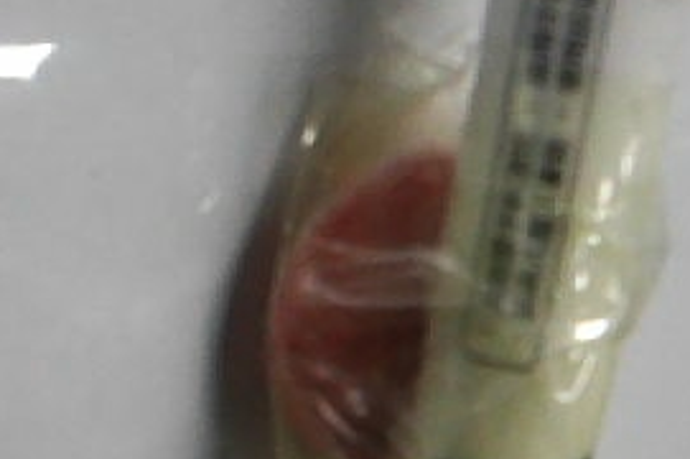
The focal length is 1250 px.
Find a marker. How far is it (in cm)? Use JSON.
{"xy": [553, 210], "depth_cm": 9.4}
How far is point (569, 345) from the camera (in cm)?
9.7
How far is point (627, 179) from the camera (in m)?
0.096
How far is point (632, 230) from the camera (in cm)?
9.9
